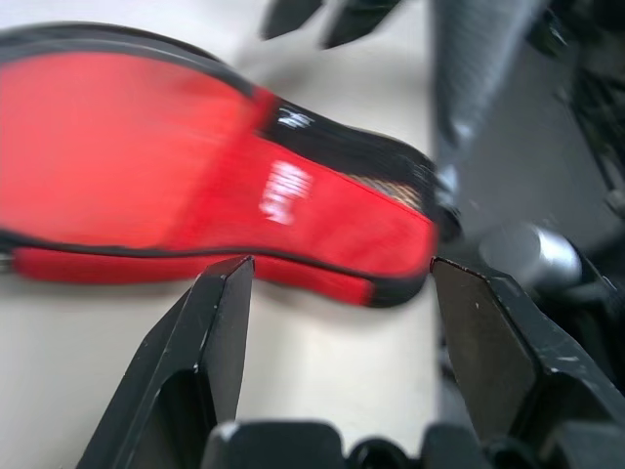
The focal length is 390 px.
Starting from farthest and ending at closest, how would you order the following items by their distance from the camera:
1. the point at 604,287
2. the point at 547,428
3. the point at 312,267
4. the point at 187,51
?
1. the point at 604,287
2. the point at 187,51
3. the point at 312,267
4. the point at 547,428

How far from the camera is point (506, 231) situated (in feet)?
1.415

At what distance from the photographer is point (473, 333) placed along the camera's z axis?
3.15 inches

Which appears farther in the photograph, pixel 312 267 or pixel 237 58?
pixel 237 58

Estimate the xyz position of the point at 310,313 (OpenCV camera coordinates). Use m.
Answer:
(-0.002, 0.036, 0.181)

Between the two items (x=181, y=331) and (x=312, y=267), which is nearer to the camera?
(x=181, y=331)

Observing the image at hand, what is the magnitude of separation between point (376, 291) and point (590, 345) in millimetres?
267

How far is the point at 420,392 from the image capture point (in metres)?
0.175

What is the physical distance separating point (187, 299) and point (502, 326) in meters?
0.059

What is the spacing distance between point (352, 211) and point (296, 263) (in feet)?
0.141

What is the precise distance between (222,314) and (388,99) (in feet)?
0.845

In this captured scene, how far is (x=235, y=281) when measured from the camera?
0.082 metres

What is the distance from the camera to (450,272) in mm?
96

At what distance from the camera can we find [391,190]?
0.209 m

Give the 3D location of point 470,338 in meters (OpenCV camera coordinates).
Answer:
(0.034, 0.022, 0.081)

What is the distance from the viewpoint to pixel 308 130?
0.224m

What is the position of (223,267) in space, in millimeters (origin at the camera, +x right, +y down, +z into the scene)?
(-21, 7, 87)

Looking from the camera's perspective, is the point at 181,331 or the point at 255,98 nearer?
the point at 181,331

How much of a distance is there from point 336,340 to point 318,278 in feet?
0.098

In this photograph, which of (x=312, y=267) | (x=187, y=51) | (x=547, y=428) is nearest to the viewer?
(x=547, y=428)

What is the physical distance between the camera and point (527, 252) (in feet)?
1.305

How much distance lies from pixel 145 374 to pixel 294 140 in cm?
17.4

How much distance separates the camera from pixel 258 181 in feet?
0.638
